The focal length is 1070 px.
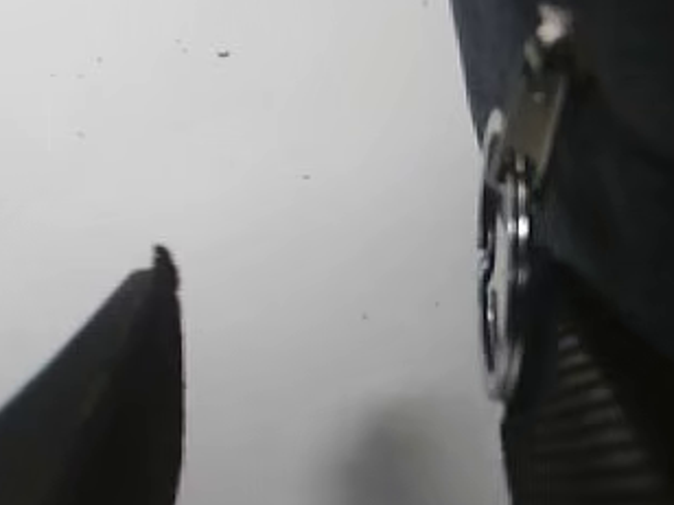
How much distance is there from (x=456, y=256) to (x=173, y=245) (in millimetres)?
52

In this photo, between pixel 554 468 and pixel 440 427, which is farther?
pixel 440 427

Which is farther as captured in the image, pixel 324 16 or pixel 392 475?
pixel 324 16

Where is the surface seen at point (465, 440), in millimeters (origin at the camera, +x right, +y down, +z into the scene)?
(20, 29, 173)

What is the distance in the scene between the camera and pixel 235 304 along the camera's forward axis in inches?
7.49

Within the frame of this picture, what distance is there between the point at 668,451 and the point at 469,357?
9.6cm

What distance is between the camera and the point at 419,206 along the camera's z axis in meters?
0.192

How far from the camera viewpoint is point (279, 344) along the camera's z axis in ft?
0.608

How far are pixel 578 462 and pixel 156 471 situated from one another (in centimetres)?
4.1

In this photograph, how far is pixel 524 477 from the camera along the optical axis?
11.5cm

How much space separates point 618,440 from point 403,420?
9.2cm

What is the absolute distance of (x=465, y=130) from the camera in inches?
7.79

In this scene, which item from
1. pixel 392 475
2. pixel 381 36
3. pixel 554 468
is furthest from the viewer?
pixel 381 36

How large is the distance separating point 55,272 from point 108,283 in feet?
0.035

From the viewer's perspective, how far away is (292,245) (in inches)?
7.61

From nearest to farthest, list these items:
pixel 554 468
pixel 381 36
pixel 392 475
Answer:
pixel 554 468, pixel 392 475, pixel 381 36

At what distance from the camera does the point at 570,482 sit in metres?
0.098

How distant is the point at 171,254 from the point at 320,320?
0.031 meters

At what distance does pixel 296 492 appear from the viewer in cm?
17.4

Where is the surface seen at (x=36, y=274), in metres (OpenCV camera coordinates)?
(-0.055, 0.004, 0.200)

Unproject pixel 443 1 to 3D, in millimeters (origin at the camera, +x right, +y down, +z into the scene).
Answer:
(21, -51, 212)

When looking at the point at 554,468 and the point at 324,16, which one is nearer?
the point at 554,468

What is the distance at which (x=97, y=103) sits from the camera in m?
0.216
